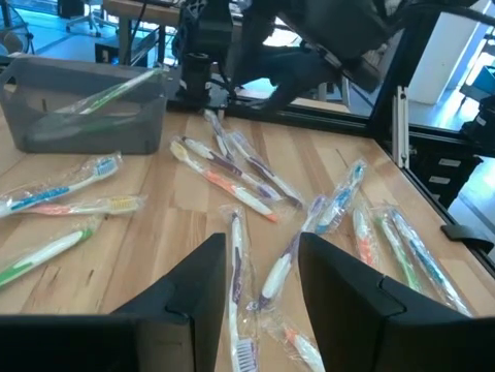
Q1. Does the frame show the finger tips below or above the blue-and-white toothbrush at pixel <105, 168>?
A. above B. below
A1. B. below

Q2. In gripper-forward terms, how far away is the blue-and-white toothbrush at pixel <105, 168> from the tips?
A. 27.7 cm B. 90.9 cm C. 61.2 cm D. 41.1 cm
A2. A. 27.7 cm

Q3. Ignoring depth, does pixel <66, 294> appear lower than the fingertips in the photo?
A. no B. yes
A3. B. yes

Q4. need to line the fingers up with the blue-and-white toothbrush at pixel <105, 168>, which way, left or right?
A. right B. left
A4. B. left

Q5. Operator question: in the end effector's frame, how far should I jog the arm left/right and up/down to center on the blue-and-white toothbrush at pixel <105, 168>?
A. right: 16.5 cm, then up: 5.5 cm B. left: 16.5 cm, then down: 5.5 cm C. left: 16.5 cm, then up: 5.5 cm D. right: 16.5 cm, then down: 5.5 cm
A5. B. left: 16.5 cm, then down: 5.5 cm

